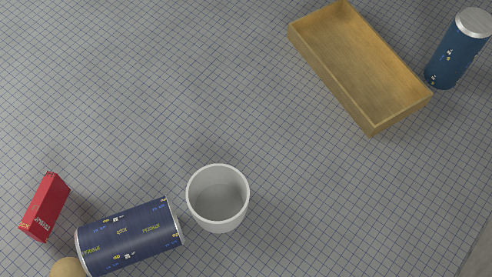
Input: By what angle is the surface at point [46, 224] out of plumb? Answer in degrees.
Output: Around 0 deg
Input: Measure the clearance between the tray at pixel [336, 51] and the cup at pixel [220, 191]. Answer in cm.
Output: Around 20 centimetres
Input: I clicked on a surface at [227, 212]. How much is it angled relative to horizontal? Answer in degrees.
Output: Around 0 deg
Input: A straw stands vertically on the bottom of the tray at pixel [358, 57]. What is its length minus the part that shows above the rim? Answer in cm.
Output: Around 3 centimetres
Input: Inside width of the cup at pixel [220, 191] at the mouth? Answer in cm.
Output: Around 7 centimetres
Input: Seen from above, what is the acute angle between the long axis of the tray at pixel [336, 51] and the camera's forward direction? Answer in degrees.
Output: Around 33 deg
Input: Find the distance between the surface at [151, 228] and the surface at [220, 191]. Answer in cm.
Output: Around 12 centimetres
